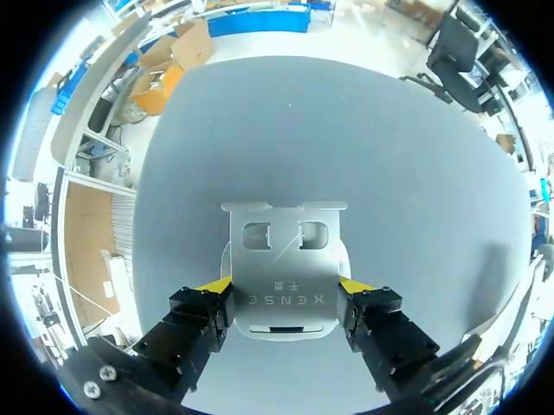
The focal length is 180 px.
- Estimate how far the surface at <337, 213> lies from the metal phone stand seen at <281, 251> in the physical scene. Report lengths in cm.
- approx. 3.7 cm
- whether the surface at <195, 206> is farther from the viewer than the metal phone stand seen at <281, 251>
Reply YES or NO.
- YES
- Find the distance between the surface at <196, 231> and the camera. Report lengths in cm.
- approx. 17.5 cm
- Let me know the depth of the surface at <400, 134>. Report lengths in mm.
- approx. 183 mm
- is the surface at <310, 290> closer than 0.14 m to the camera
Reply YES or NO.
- YES
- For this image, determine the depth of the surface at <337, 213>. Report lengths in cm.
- approx. 10.0 cm
